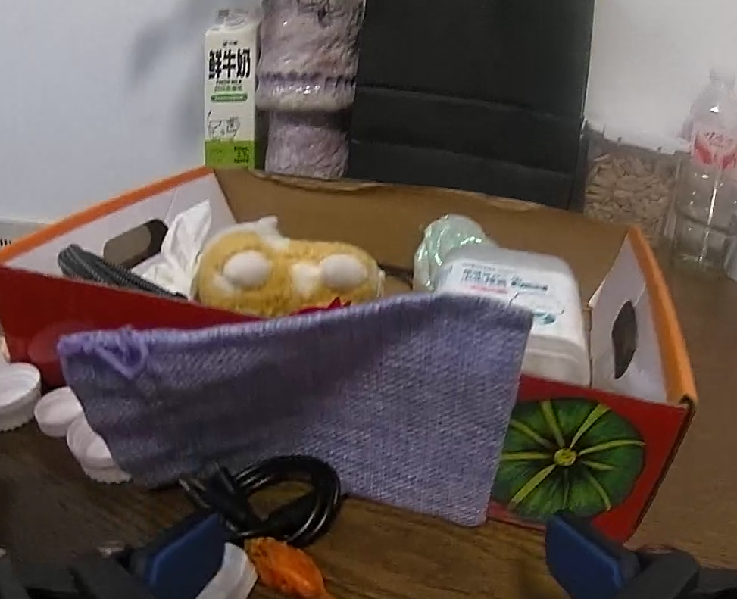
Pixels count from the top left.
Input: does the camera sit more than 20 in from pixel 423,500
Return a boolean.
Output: false
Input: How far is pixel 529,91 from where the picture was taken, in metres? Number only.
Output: 0.548
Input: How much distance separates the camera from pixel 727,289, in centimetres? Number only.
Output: 47.6
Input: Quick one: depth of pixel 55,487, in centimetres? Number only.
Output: 20.6
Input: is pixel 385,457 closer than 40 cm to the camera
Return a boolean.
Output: true
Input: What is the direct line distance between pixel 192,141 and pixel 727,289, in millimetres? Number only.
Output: 786
